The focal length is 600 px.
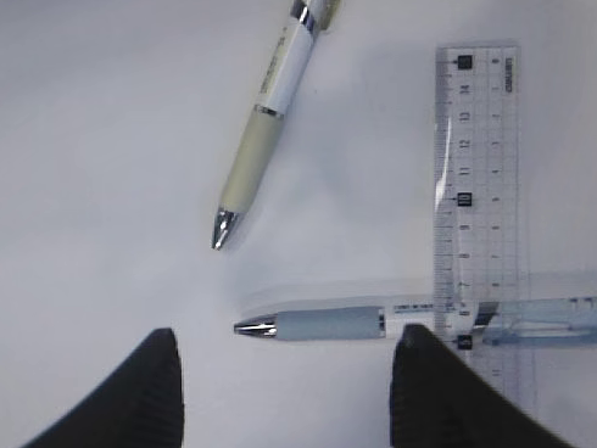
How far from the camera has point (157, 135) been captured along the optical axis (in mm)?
233

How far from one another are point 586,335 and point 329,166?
0.109 meters

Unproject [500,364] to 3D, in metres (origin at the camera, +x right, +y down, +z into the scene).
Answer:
(0.073, 0.051, 0.220)

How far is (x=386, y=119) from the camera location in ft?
0.732

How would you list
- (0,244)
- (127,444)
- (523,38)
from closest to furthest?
(127,444)
(523,38)
(0,244)

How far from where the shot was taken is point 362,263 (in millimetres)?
226

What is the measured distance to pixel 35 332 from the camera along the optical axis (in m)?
0.241

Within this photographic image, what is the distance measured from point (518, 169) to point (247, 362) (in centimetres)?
12.5

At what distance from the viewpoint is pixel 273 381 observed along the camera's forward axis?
23.2 centimetres

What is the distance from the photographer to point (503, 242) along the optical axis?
219mm

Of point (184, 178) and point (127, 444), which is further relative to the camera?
point (184, 178)

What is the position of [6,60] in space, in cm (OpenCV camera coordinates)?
(-11.6, -6.5, 23.8)

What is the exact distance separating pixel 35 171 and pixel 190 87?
0.234 feet

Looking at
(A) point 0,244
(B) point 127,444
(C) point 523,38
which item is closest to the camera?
(B) point 127,444

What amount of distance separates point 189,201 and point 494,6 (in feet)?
0.439

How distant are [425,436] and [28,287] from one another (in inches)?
7.60

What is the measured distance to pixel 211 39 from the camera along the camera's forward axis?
22.9 centimetres

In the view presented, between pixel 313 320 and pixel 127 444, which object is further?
pixel 313 320

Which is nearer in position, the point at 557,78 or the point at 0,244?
the point at 557,78

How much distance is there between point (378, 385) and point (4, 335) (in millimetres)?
151

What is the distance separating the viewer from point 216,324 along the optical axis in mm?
233

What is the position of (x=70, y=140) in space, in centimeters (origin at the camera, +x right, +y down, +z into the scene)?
(-9.1, -3.3, 23.7)

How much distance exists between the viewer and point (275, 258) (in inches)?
9.02
